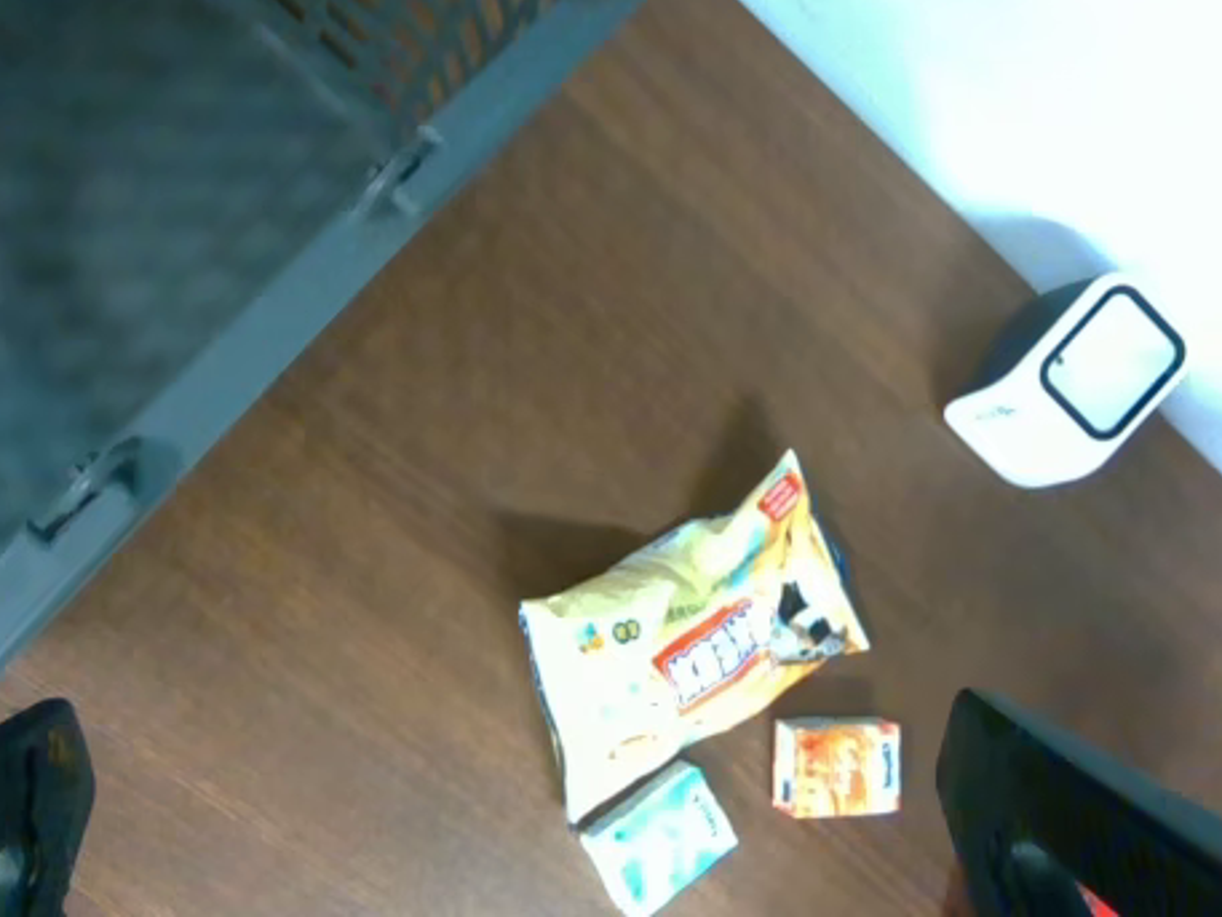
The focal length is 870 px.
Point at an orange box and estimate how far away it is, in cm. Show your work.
Position in the image: (835, 755)
Edge pixels: (836, 720), (836, 816)
Size in pixels = 816 - 720 = 96 px
Real size: about 5.7 cm
Distance = focal length * real size / size in pixels = 870 * 5.7 / 96 = 51.7 cm
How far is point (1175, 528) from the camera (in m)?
0.649
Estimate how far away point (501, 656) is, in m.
0.488
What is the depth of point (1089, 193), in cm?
55.7
